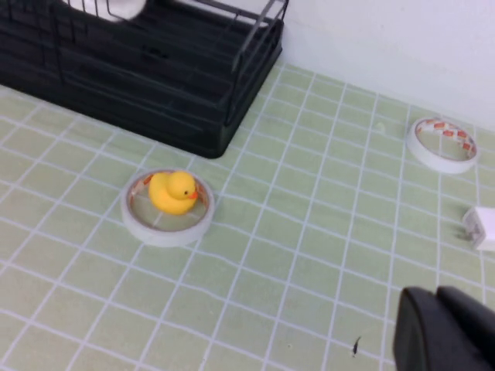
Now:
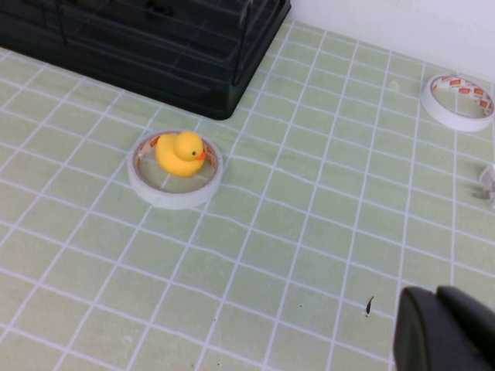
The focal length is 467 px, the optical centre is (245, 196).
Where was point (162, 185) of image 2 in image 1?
[154, 223]
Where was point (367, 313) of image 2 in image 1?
[354, 353]
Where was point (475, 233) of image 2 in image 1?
[458, 274]
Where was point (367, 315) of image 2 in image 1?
[354, 356]
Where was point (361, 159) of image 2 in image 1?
[348, 199]
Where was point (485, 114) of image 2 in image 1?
[468, 156]
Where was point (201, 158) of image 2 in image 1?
[193, 197]
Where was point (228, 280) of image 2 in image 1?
[218, 319]
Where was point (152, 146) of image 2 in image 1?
[145, 184]
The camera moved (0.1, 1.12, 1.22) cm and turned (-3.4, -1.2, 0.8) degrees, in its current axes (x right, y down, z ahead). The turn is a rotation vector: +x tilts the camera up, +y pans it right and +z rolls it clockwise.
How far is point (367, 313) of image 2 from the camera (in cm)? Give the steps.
Same point in image 1: (354, 353)
Lens distortion: small
Corrected for the turn = (354, 353) rotated by (3.4, 1.2, -0.8) degrees = (364, 322)
Shift in y = 322 - 313 = 9 px, too small to triangulate
Depth by eye ≈ 40.5 cm
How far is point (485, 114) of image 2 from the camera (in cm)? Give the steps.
Same point in image 1: (468, 156)
Lens distortion: small
Corrected for the turn = (468, 156) rotated by (3.4, 1.2, -0.8) degrees = (481, 124)
Shift in y = 124 - 114 = 10 px
Pixels from centre = 124 - 196 = -72 px
Depth = (focal length × move down - pixels from centre × move ahead) / shift = (467 × 1.12 - (-72) × 1.22) / 10 = (523.04 - (-87.84)) / 10 = 610.88 / 10 = 61.1 cm
